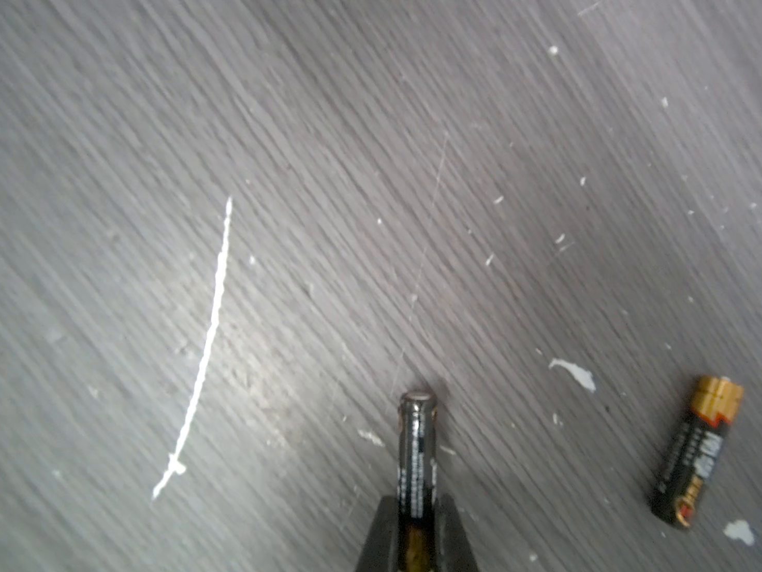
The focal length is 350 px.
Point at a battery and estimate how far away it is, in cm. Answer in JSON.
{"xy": [694, 449], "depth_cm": 10.2}
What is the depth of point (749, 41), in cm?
10.7
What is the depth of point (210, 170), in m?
0.095
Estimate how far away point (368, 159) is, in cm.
9.8
